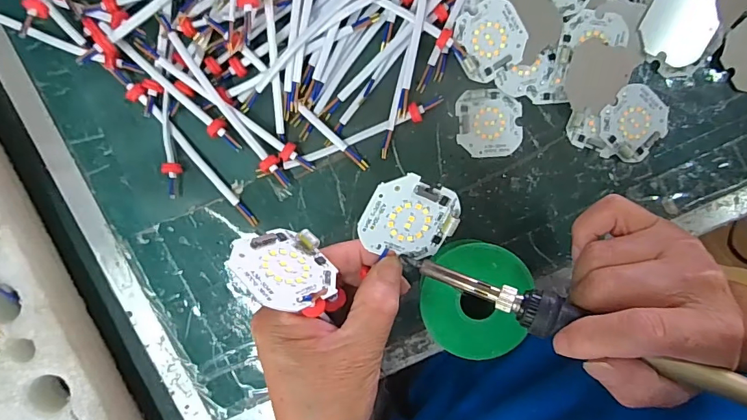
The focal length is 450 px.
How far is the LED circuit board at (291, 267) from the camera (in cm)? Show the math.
Edge pixels: (228, 272), (338, 272)
Physical size ≈ 5.2 cm
Apparent size = 338 − 228 = 110 px
Depth = focal length × physical size / apparent size = 450 × 5.2 / 110 = 21.3 cm
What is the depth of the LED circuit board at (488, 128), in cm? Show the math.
Edge pixels: (488, 89), (488, 158)
Physical size ≈ 4.9 cm
Apparent size = 158 − 89 = 69 px
Depth = focal length × physical size / apparent size = 450 × 4.9 / 69 = 32.0 cm
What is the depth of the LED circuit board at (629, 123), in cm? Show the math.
Edge pixels: (633, 83), (633, 163)
Physical size ≈ 5.7 cm
Apparent size = 163 − 83 = 80 px
Depth = focal length × physical size / apparent size = 450 × 5.7 / 80 = 32.1 cm
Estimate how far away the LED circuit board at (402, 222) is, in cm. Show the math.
Edge pixels: (360, 216), (460, 216)
Physical size ≈ 5.1 cm
Apparent size = 460 − 360 = 100 px
Depth = focal length × physical size / apparent size = 450 × 5.1 / 100 = 22.9 cm
